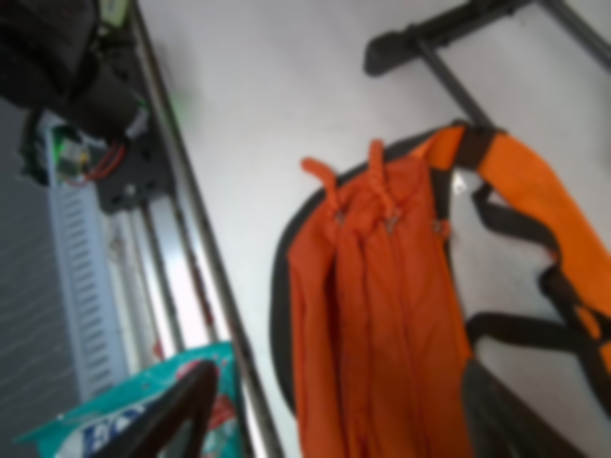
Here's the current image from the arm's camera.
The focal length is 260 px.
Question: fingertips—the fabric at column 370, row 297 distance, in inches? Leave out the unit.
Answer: 4.6

